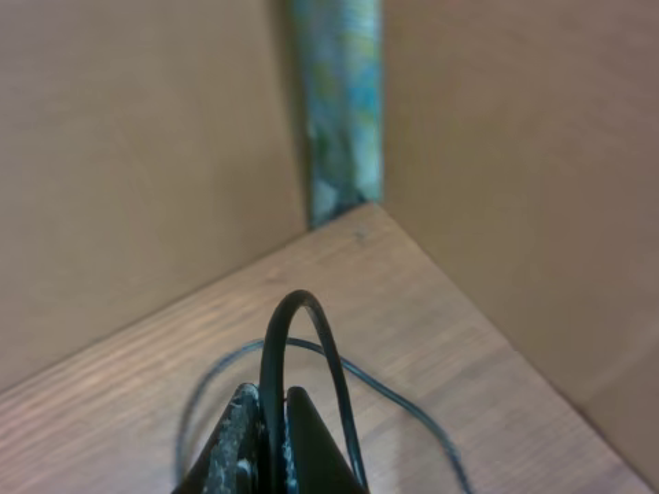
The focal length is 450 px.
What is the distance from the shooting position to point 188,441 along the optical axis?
30.2 centimetres

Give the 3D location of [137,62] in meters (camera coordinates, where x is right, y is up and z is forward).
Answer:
(-0.102, 0.099, 0.227)

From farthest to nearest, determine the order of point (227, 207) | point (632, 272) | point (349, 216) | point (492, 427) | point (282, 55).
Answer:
point (349, 216) → point (227, 207) → point (492, 427) → point (282, 55) → point (632, 272)

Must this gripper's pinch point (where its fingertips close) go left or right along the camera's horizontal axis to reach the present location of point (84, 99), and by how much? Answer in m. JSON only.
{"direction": "left", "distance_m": 0.120}

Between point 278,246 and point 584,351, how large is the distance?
0.237 metres

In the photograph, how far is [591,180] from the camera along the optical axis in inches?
8.10

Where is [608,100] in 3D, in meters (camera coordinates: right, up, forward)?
(0.105, 0.056, 0.180)

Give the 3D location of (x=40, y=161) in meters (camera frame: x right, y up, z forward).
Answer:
(-0.161, 0.048, 0.232)

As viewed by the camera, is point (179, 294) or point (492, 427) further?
point (179, 294)

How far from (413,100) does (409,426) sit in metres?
0.211

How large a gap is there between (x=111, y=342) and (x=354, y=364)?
7.86 inches

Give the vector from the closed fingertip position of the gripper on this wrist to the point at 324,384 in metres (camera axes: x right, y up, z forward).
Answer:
(0.006, -0.064, 0.225)

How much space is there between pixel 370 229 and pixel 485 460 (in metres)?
0.197

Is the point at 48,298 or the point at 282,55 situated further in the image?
the point at 48,298

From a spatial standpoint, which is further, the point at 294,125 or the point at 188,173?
the point at 294,125

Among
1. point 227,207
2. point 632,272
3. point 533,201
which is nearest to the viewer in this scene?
point 632,272

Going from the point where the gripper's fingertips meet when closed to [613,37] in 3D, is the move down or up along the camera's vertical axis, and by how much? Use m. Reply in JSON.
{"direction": "up", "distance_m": 0.108}

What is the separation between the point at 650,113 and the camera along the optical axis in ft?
0.556

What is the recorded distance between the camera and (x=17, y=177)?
230 mm

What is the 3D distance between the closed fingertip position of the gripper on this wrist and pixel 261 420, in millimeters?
19

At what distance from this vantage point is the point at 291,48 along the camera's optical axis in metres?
0.278

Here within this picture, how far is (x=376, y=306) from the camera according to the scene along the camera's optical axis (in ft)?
1.164

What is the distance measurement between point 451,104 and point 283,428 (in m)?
0.229

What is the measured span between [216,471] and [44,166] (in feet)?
0.790

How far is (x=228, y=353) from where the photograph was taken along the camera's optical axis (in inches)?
13.35

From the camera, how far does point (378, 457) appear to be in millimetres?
289

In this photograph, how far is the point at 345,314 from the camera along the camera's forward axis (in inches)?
13.85
